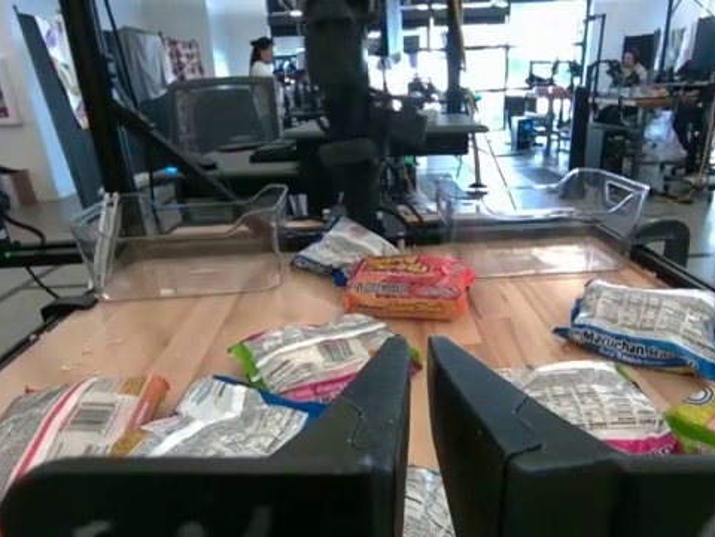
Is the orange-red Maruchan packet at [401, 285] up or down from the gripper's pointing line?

down

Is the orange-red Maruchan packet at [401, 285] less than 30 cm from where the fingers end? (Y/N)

N

